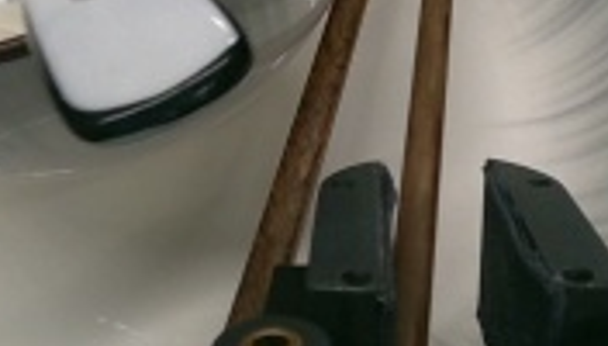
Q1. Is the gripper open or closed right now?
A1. Open

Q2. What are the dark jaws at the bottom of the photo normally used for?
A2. Gripping objects

Q3. In terms of distance to the camera, which is greater: the spot at <540, 25> or the spot at <126, 46>? Answer in a sentence.
A3. Seen from the camera, of the spot at <540, 25> and the spot at <126, 46> the further one is the spot at <540, 25>.

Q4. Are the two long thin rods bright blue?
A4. No, they're brown

Q5. Where along the depth axis is the spot at <464, 133>, counting from the camera? Answer in a sentence.
A5. The camera sees the spot at <464, 133> at a depth of 0.15 meters.

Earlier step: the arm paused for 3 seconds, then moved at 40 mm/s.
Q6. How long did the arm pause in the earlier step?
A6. 3 seconds

Q7. how far apart the spot at <540, 25> and the spot at <126, 46>
Answer in a sentence.
A7. The direct distance between the spot at <540, 25> and the spot at <126, 46> works out to 0.11 meters.

